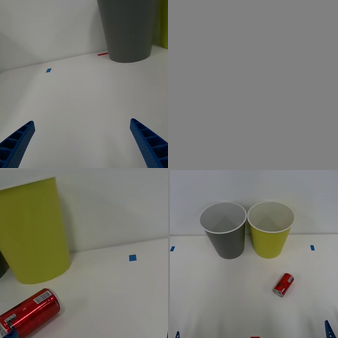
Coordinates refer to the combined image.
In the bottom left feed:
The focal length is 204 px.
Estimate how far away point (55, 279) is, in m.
0.515
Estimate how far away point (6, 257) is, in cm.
49.7
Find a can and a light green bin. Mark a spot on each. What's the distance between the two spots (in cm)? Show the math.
Can: at (28, 312), depth: about 33.1 cm
Light green bin: at (30, 231), depth: about 44.2 cm
Gap across the image: about 16.0 cm
Depth gap = 44.2 - 33.1 = 11.1 cm
Distance = sqrt(gap across the image^2 + depth gap^2) = sqrt(16.0^2 + 11.1^2) = 19.5 cm
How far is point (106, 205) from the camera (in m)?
0.580
